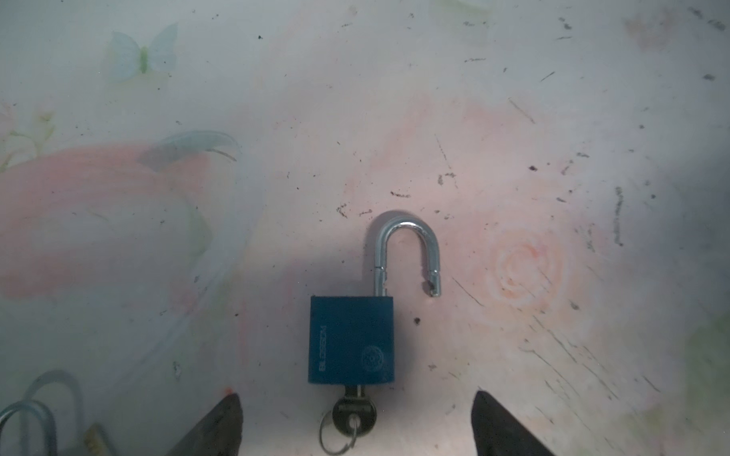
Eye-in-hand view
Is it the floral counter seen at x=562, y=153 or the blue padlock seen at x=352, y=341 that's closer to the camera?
The blue padlock.

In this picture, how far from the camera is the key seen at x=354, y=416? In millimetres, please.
112 millimeters.

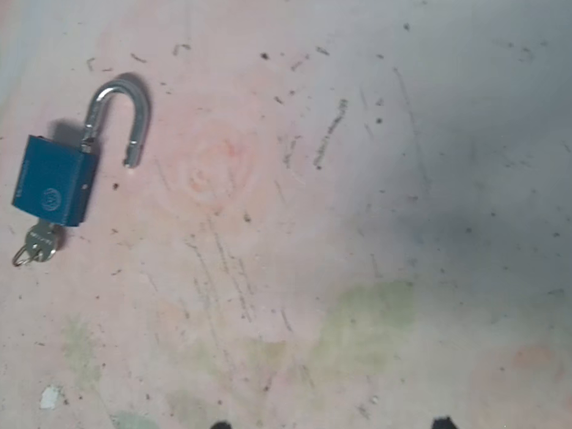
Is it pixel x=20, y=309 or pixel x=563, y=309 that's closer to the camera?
Pixel x=563, y=309.

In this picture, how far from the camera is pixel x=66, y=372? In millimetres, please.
219 millimeters.

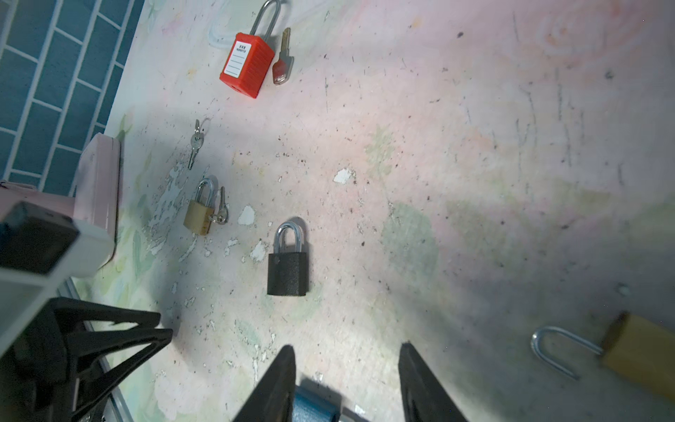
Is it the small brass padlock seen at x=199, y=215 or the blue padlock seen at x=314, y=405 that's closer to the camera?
The blue padlock.

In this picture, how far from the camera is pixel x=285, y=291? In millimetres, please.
165 millimeters.

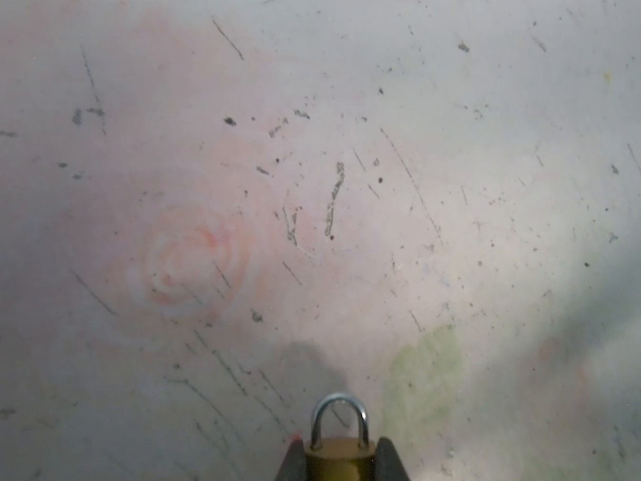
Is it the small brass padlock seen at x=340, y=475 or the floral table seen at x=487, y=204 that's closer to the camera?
The small brass padlock.

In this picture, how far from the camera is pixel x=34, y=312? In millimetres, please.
100 millimeters.

